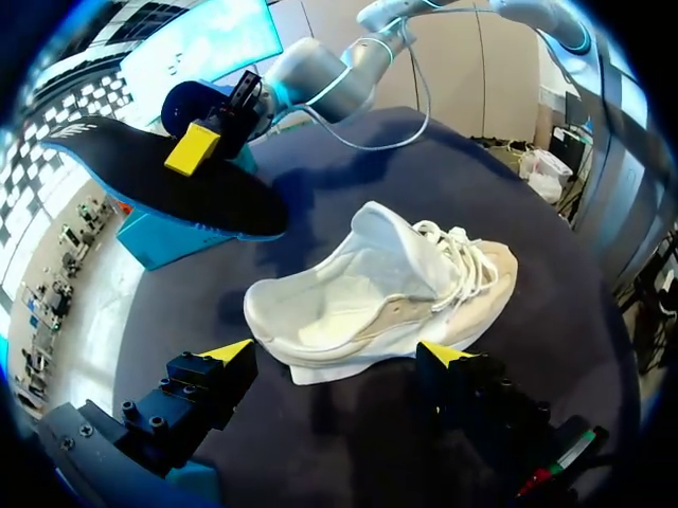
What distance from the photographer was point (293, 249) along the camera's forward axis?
1.171ft

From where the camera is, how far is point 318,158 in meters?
0.57

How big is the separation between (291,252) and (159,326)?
303mm

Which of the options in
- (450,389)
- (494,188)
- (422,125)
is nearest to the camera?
(450,389)

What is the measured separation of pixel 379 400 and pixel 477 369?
16.1 cm

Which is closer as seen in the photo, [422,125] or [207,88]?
[207,88]

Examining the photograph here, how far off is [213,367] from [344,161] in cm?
54.0

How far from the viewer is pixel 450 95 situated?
157.0cm

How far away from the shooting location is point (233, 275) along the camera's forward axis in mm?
351

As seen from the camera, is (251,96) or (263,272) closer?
(251,96)

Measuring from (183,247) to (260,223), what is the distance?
402mm

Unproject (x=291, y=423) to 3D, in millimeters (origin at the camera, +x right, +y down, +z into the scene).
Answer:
(-48, 177, 190)

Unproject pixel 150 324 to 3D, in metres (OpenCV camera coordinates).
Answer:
(-0.374, 0.131, 0.322)

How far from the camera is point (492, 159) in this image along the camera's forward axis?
419mm

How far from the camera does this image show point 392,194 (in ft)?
1.29

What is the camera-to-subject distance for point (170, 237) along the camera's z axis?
0.38 metres

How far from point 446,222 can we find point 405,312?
0.787 ft

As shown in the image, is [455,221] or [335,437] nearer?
[335,437]

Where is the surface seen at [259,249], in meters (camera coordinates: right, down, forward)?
(-0.137, -0.018, 0.378)

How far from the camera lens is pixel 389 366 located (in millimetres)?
213

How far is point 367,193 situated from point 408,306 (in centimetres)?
31.5

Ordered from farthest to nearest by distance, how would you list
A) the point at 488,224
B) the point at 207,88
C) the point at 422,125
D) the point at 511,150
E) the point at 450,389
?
the point at 511,150
the point at 422,125
the point at 488,224
the point at 207,88
the point at 450,389

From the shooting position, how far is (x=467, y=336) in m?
0.18
